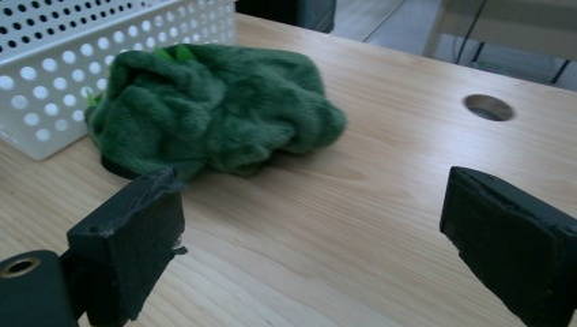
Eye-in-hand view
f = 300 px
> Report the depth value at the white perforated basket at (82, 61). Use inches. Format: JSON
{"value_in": 9.6}
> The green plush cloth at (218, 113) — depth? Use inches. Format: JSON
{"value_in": 7.9}
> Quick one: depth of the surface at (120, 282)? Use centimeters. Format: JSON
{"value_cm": 6.2}
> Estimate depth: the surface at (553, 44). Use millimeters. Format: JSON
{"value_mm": 1136}
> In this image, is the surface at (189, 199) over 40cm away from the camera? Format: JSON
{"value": false}
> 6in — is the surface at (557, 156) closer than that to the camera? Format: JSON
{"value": false}
